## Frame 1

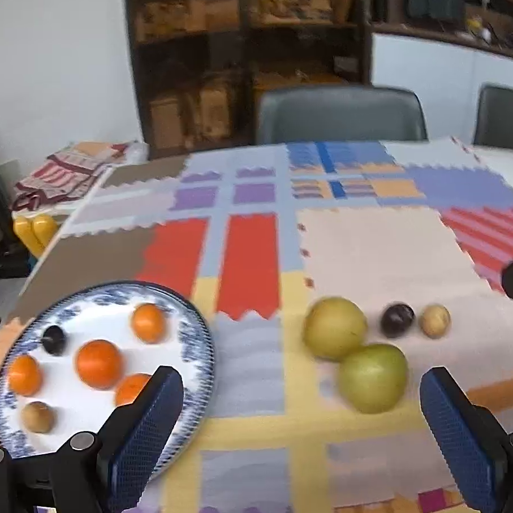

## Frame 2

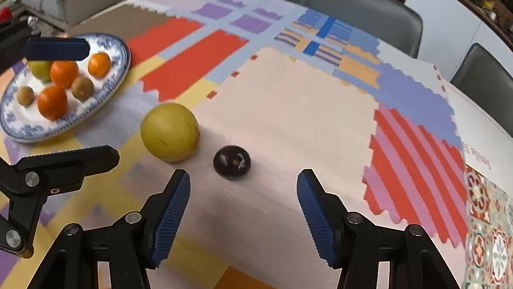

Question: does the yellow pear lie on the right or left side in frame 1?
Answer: right

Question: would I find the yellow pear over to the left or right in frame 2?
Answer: left

